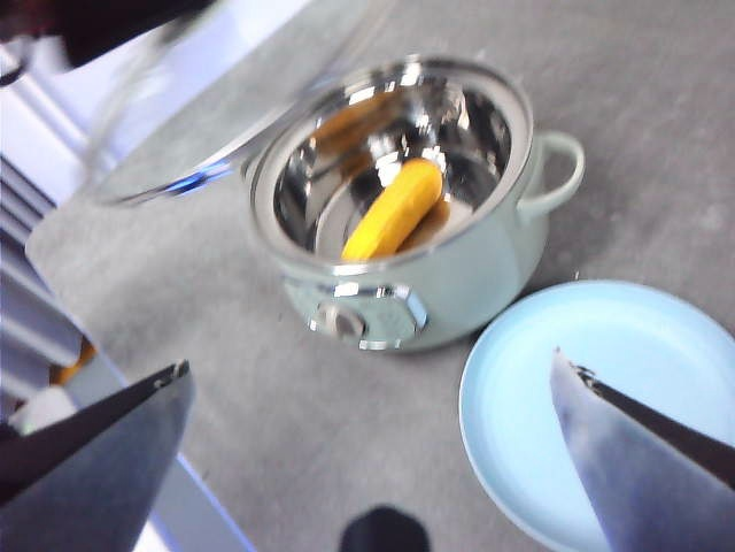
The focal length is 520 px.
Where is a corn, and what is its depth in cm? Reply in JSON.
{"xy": [393, 211], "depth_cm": 44.3}
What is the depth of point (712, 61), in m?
0.563
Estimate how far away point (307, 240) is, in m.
0.489
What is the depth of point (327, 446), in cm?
44.1
